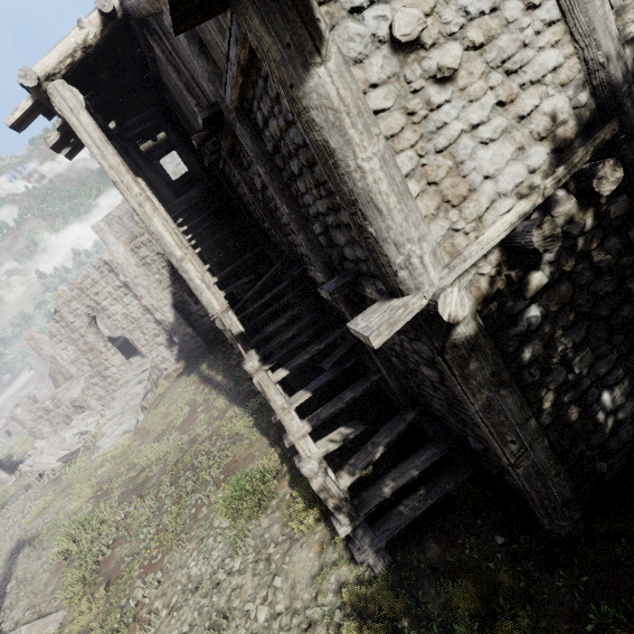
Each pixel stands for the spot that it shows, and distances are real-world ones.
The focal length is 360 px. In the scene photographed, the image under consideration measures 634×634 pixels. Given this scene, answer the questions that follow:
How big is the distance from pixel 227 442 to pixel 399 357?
8.05 metres

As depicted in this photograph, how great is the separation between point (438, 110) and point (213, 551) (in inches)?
348

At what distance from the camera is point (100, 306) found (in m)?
20.0

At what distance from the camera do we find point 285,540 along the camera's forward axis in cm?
689

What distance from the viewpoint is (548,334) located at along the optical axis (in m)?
3.68

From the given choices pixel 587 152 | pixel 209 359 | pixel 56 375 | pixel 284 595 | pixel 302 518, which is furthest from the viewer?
pixel 56 375

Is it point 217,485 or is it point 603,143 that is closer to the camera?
point 603,143

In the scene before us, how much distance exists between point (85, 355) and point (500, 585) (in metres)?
23.6

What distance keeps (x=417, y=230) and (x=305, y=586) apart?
595 centimetres

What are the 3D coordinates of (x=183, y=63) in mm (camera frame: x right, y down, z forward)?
(-2241, -4275, 5878)

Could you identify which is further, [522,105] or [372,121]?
[522,105]

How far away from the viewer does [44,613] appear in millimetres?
9410

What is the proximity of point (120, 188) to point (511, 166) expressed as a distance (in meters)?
6.74

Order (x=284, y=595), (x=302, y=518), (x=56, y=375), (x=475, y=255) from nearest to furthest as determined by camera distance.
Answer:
(x=475, y=255) < (x=284, y=595) < (x=302, y=518) < (x=56, y=375)

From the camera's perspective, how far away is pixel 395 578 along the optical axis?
16.9ft

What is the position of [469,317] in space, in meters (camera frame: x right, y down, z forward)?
(1.35, 0.00, 3.20)

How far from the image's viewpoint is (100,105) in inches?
327

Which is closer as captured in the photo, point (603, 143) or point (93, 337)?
point (603, 143)

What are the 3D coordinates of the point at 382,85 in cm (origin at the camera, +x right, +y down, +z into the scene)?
(54, -191, 291)

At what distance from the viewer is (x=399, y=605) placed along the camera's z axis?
15.6 ft

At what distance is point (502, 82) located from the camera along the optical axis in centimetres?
319

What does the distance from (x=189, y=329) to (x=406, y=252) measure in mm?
18461

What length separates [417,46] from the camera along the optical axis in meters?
2.95
